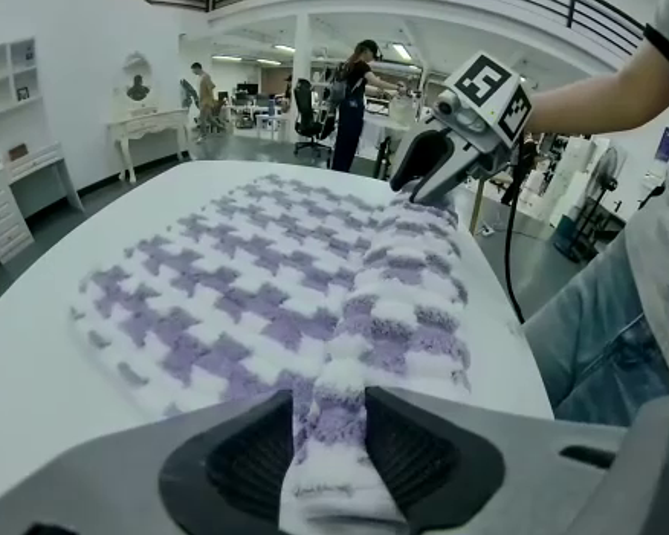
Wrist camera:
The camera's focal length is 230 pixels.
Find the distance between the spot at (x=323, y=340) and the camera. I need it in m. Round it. 0.17
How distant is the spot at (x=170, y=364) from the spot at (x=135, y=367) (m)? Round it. 0.03
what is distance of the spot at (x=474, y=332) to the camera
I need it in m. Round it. 0.20
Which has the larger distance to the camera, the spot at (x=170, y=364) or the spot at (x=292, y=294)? spot at (x=292, y=294)
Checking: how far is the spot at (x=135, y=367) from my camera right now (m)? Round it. 0.13
